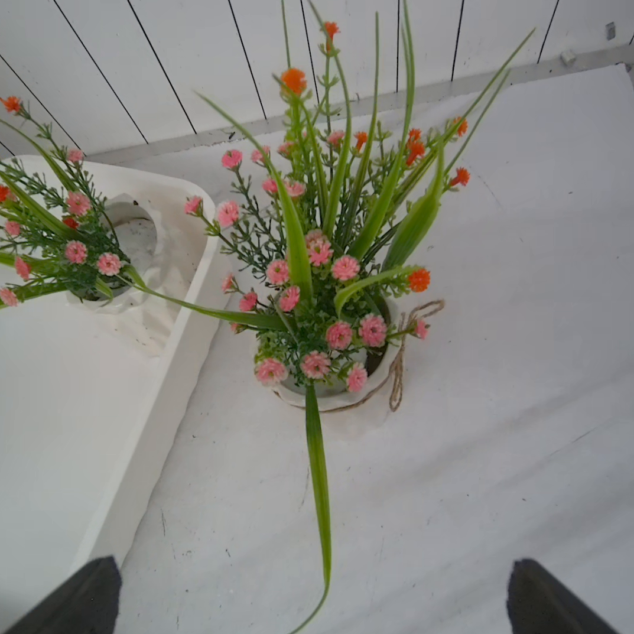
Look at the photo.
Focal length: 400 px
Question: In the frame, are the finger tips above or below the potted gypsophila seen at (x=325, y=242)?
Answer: below

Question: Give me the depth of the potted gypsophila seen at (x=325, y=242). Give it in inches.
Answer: 6.2 inches

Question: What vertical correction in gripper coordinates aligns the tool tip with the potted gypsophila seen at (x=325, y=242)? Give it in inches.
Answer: up: 2.2 inches

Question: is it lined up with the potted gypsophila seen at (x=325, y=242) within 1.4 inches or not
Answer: nope

